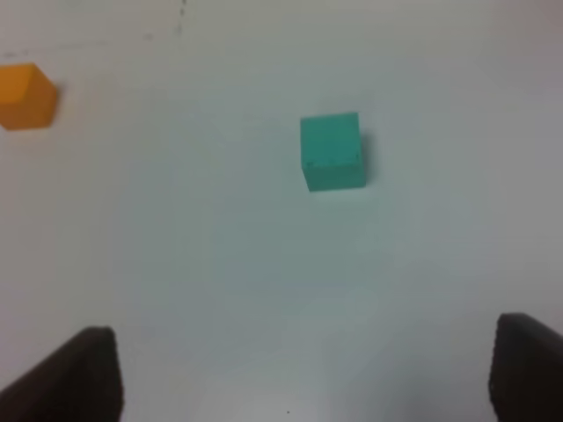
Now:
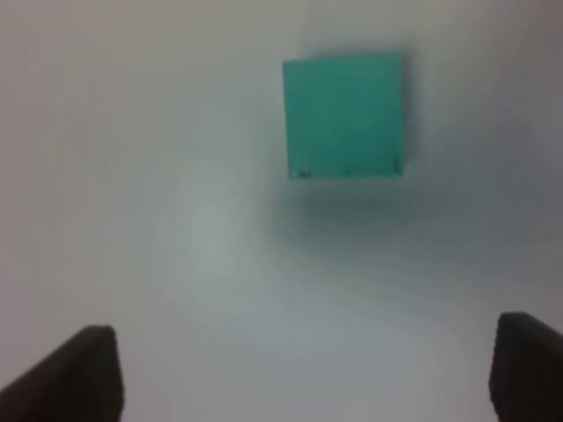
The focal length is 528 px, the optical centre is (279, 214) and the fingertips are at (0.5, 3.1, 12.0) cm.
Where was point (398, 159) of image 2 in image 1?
[359, 154]
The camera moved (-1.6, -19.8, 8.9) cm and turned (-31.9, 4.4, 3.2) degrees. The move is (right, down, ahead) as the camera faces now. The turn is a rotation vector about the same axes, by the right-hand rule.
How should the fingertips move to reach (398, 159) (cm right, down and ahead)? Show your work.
In image 1: (359, 154)
Lens distortion: small
Corrected for the turn = (359, 154) rotated by (31.9, -4.4, -3.2) degrees = (318, -207)
Parallax in y = -207 - 159 = -366 px
Pixels from centre = -207 - 214 = -421 px
Depth = (focal length * move down - pixels from centre * move ahead) / parallax = (528 * (-19.8) - (-421) * 8.9) / (-366) = (-10454.4 - (-3746.9)) / (-366) = -6707.5 / (-366) = 18.3 cm
Right of the camera = (x - centre x) * depth / focal length = (398 - 279) * 18.3 / 528 = 4.1 cm
Down from the camera = (y - centre y) * depth / focal length = (159 - 214) * 18.3 / 528 = -1.9 cm
From the fingertips = (right, down, depth) - fingertips = (4.1, -1.9, 18.3) - (0.5, 3.1, 12.0) = (3.6, -5.0, 6.3) cm
Between the fingers? no
